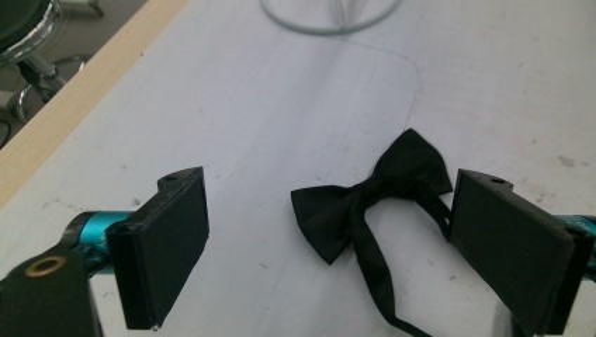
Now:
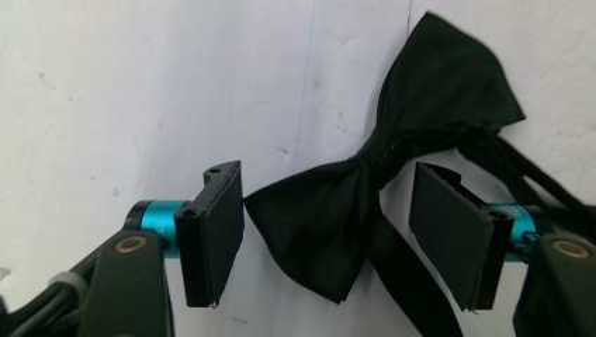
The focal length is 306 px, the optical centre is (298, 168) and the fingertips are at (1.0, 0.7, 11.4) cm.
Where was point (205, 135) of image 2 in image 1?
[277, 161]
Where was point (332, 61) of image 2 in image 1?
[357, 141]
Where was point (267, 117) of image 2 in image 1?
[314, 159]
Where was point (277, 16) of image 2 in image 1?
[334, 113]
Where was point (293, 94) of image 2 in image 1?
[332, 152]
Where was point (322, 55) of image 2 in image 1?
[353, 137]
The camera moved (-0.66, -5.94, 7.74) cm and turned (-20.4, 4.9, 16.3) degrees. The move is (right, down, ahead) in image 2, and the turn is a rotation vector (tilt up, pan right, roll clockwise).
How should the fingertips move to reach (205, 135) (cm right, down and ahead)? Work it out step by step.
Same point in image 1: (277, 161)
Lens distortion: small
With the camera's turn undone = (277, 161) rotated by (20.4, -4.9, -16.3) degrees = (230, 58)
Parallax in y = 58 − 135 = -77 px
Pixels from centre = 58 − 168 = -110 px
Depth = (focal length × move down − pixels from centre × move ahead) ÷ parallax = (306 × (-5.94) − (-110) × 7.74) ÷ (-77) = (-1817.64 − (-851.4)) ÷ (-77) = -966.24 ÷ (-77) = 12.5 cm
Right of the camera = (x − centre x) × depth ÷ focal length = (205 − 298) × 12.5 ÷ 306 = -3.8 cm
Down from the camera = (y − centre y) × depth ÷ focal length = (135 − 168) × 12.5 ÷ 306 = -1.3 cm
Offset = (right, down, depth) − fingertips = (-3.8, -1.3, 12.5) − (1.0, 0.7, 11.4) = (-4.8, -2.0, 1.1) cm
Would closing now pinch that exact spot? no
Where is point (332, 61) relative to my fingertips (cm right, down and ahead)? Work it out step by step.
Same point in image 1: (357, 141)
Lens distortion: small
With the camera's turn undone = (357, 141) rotated by (20.4, -4.9, -16.3) degrees = (308, 11)
Parallax in y = 11 − 61 = -50 px
Pixels from centre = 11 − 168 = -157 px
Depth = (focal length × move down − pixels from centre × move ahead) ÷ parallax = (306 × (-5.94) − (-157) × 7.74) ÷ (-50) = (-1817.64 − (-1215.18)) ÷ (-50) = -602.46 ÷ (-50) = 12.0 cm
Right of the camera = (x − centre x) × depth ÷ focal length = (332 − 298) × 12.0 ÷ 306 = 1.3 cm
Down from the camera = (y − centre y) × depth ÷ focal length = (61 − 168) × 12.0 ÷ 306 = -4.2 cm
Offset = (right, down, depth) − fingertips = (1.3, -4.2, 12.0) − (1.0, 0.7, 11.4) = (0.3, -4.9, 0.6) cm
Would closing now pinch that exact spot? no
